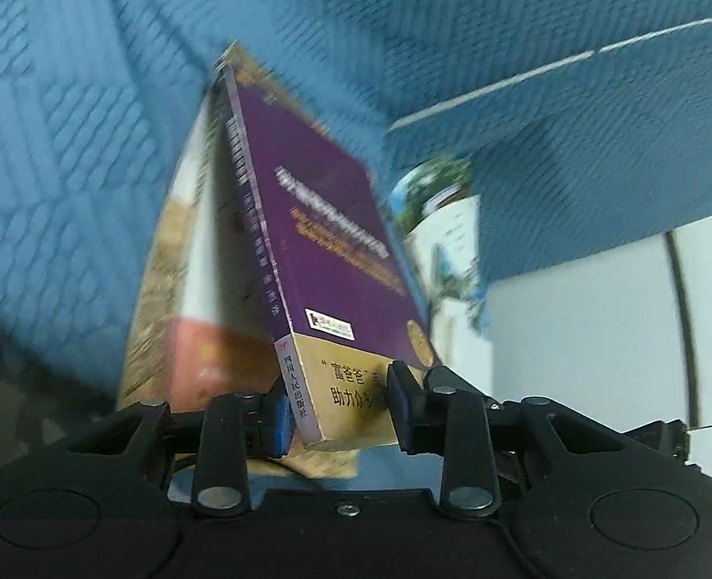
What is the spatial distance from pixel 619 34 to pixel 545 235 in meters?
0.332

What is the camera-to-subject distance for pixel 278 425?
0.100 meters

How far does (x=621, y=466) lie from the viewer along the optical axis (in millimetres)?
61

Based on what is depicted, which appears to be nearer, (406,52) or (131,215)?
(131,215)

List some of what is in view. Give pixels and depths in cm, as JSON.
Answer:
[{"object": "blue sofa seat", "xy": [35, 150], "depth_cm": 15.3}]

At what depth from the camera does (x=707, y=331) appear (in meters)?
0.534

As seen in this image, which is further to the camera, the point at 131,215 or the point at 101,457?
the point at 131,215

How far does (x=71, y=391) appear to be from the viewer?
15.3 centimetres

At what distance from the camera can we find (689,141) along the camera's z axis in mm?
403

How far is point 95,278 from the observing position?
0.178 m

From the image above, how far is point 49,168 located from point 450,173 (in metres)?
0.474

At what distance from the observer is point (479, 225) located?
2.025 feet

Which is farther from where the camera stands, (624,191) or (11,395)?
(624,191)

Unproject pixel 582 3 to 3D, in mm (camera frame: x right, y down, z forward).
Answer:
(245, -300, 328)

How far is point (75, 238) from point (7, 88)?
0.288 ft

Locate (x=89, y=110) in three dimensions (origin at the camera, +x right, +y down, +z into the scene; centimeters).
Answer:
(-14.3, -9.4, 18.0)

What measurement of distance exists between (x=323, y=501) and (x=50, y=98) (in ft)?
0.726

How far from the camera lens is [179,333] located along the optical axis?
8.00 inches
